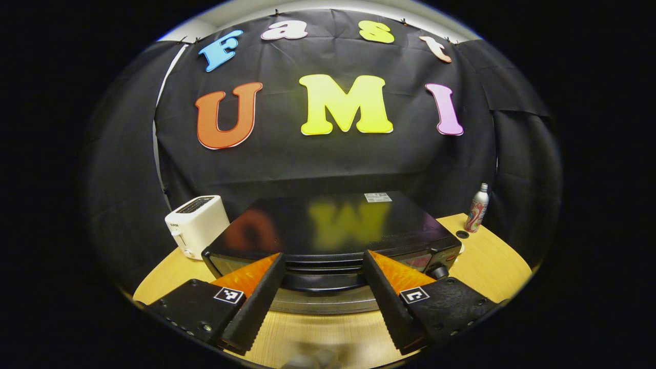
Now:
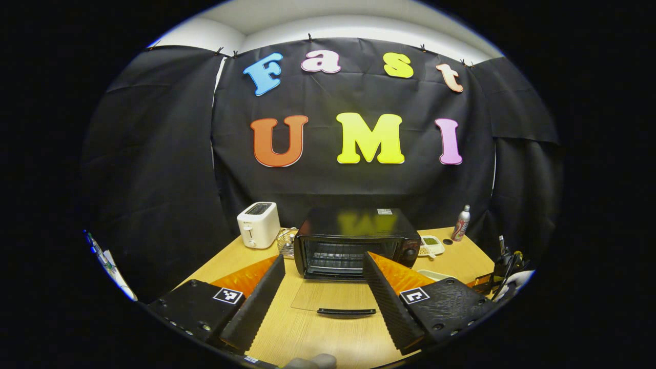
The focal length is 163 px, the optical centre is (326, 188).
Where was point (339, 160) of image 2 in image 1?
[304, 131]
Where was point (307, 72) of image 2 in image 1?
[267, 40]
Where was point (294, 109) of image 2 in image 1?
[247, 78]
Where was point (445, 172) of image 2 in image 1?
[444, 145]
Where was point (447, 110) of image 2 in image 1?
[438, 77]
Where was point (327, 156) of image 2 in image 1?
[287, 127]
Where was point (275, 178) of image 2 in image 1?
[222, 163]
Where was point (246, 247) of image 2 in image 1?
[186, 258]
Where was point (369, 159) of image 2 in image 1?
[345, 127]
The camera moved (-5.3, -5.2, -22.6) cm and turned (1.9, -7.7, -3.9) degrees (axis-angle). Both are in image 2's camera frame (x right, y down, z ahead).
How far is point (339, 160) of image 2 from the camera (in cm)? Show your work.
Same point in image 1: (304, 131)
Lens distortion: too large to triangulate
Estimated depth: about 75.2 cm
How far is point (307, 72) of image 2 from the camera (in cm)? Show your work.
Same point in image 1: (267, 40)
Lens distortion: too large to triangulate
Estimated depth: about 66.1 cm
